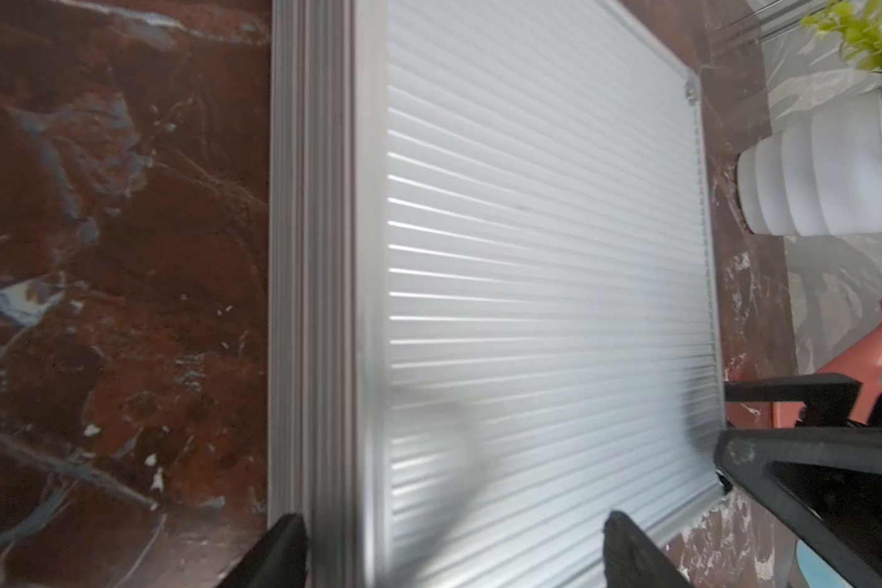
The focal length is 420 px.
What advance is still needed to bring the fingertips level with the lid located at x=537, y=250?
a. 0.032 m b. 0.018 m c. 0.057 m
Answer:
c. 0.057 m
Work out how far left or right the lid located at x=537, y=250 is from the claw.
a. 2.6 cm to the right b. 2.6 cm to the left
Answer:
a. 2.6 cm to the right
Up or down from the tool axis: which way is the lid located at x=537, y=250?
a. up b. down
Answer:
a. up
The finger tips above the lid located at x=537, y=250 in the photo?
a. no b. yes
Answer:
a. no
